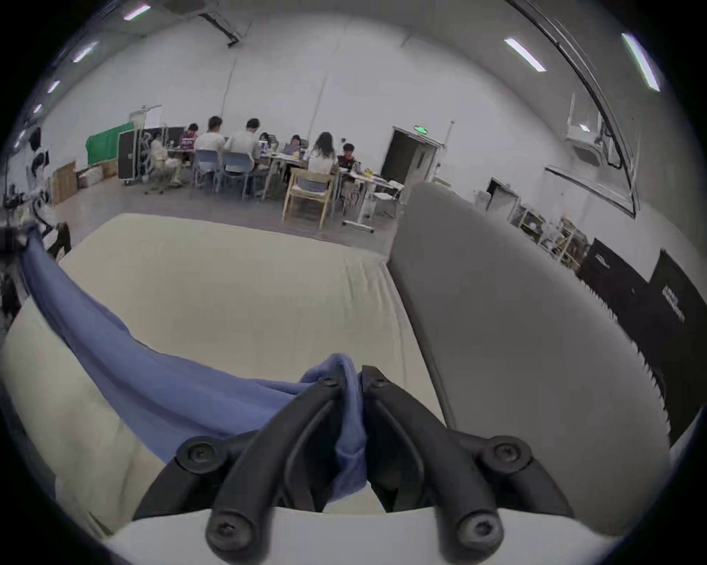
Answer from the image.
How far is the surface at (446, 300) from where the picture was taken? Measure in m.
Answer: 0.64 m from the camera.
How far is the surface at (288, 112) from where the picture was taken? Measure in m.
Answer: 3.90 m from the camera.
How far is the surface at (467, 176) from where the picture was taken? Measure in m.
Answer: 5.36 m from the camera.
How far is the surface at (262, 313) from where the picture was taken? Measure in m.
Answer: 0.65 m from the camera.
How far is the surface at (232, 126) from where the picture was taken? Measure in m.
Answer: 3.81 m from the camera.
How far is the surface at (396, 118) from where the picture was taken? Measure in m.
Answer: 4.28 m from the camera.
